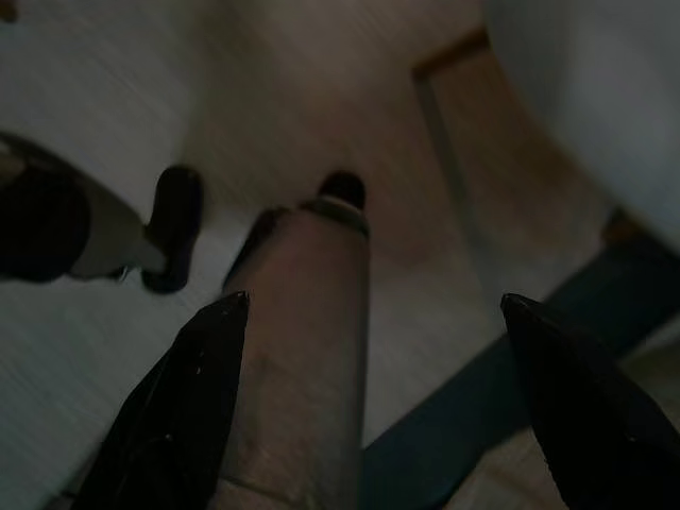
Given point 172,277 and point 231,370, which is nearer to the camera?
point 231,370

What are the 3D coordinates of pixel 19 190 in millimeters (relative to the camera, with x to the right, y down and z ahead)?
(-193, -36, 259)

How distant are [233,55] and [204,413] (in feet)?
1.922

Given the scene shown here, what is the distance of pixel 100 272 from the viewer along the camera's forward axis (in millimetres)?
357

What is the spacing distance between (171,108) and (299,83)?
180 mm

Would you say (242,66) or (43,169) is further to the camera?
(242,66)

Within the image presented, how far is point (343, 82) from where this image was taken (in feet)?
1.877

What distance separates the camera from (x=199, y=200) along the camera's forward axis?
23.70 inches

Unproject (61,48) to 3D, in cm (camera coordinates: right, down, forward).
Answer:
(-38.1, -27.5, 58.6)

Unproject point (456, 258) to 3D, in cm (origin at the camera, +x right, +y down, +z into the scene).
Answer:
(16.0, 1.2, 59.6)

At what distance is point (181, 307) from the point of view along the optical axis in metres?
0.633

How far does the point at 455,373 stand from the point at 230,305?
569mm

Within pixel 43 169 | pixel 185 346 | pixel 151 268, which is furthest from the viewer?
pixel 151 268

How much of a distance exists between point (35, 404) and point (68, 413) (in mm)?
54

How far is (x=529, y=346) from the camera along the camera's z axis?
0.097 meters

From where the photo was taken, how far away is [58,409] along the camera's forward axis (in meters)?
0.669

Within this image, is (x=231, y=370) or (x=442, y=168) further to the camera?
(x=442, y=168)

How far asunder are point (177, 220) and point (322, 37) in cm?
30.8

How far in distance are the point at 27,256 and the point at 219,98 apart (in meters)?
0.386

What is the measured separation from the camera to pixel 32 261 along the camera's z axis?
0.268m

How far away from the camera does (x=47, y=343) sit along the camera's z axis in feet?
2.143

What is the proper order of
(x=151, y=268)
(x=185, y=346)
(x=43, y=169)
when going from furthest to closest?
(x=151, y=268) → (x=43, y=169) → (x=185, y=346)

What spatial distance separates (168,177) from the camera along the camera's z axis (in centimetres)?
58.6
